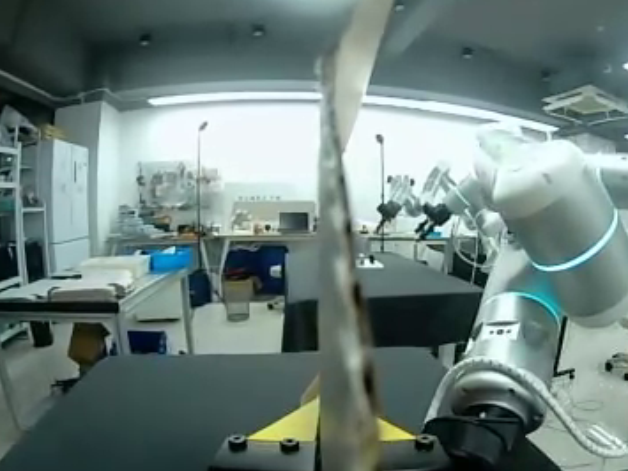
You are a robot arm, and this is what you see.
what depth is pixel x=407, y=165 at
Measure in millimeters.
It's roughly 4556 millimeters from the lens.
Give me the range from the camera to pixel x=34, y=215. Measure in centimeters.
About 280.3 centimeters from the camera.
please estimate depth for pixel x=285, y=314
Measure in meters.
1.198 meters, roughly.
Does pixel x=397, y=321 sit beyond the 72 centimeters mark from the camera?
yes
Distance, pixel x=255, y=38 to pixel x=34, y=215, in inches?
I get 125.9 inches.
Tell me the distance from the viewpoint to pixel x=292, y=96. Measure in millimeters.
I'd say 4386 millimeters.
